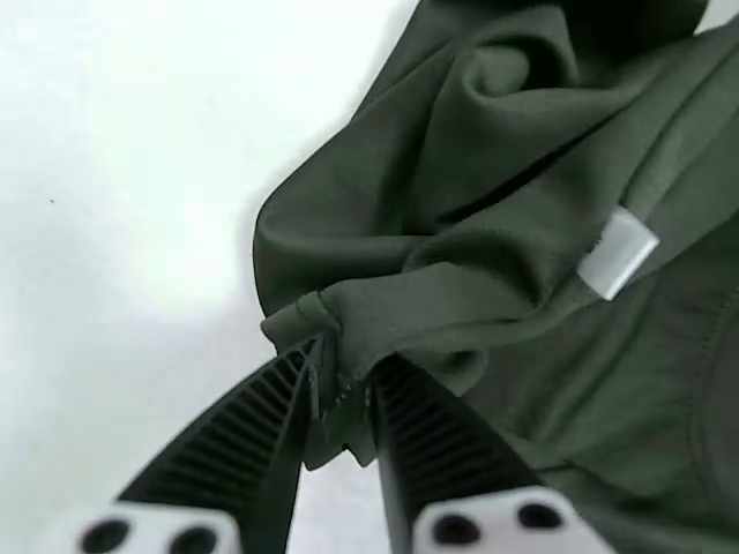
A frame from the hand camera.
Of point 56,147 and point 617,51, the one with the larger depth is point 56,147.
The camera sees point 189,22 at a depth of 15.8 cm.
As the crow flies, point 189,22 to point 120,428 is 14.4 cm.
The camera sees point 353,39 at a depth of 15.4 cm.
